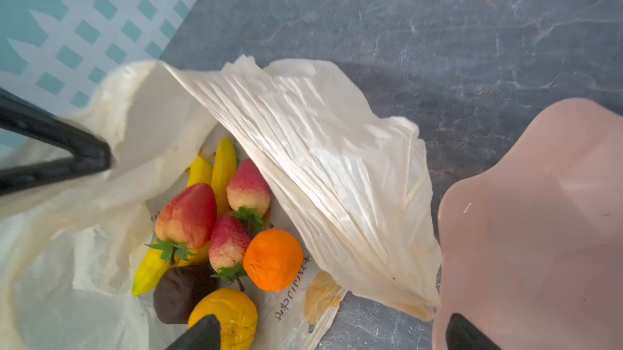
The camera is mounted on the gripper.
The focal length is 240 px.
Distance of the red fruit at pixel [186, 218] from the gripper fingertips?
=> 221 mm.
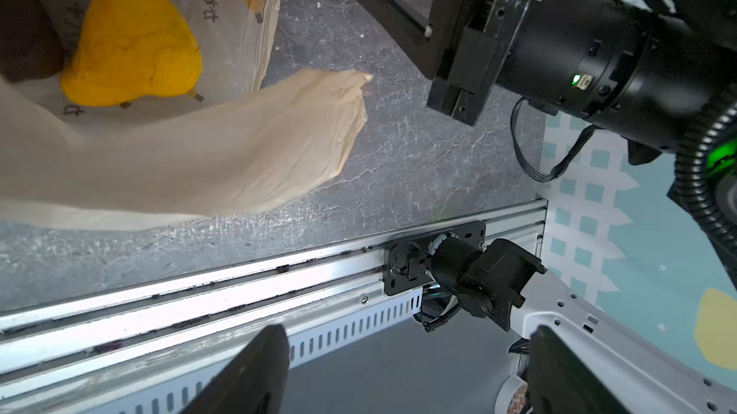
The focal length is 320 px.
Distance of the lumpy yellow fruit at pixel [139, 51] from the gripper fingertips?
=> 224 mm.
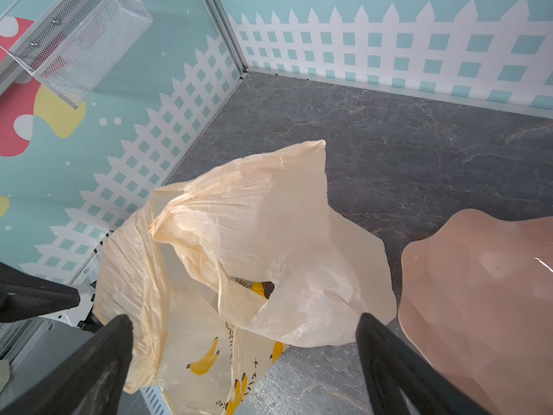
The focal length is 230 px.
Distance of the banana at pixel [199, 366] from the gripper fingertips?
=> 245 mm.
